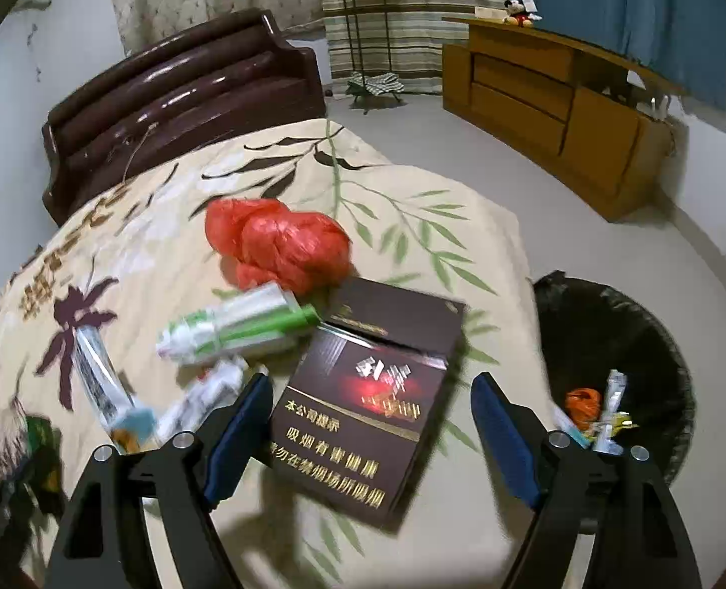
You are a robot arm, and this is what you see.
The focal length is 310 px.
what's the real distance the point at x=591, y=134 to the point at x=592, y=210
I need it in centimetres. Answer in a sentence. distance from the point at x=591, y=134 to the point at x=592, y=210 is roughly 33.3 cm
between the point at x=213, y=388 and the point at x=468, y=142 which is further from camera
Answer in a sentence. As for the point at x=213, y=388 and the point at x=468, y=142, the farther away is the point at x=468, y=142.
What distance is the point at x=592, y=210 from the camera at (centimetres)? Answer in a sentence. From where the picture was taken, the point at x=592, y=210 is about 101.6 cm away.
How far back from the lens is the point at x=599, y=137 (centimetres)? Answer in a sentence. The point at x=599, y=137 appears at a camera distance of 81.4 cm.
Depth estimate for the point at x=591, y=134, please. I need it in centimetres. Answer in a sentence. The range from the camera to the point at x=591, y=134 is 84.2 cm.
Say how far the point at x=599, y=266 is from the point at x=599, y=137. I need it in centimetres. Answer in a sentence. The segment joining the point at x=599, y=266 and the point at x=599, y=137 has a length of 51.6 cm.
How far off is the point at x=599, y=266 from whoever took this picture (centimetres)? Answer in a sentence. Along the camera's viewing axis, the point at x=599, y=266 is 84.3 cm out.
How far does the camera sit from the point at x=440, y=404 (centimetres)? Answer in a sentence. The distance from the camera to the point at x=440, y=404 is 11.6 cm.
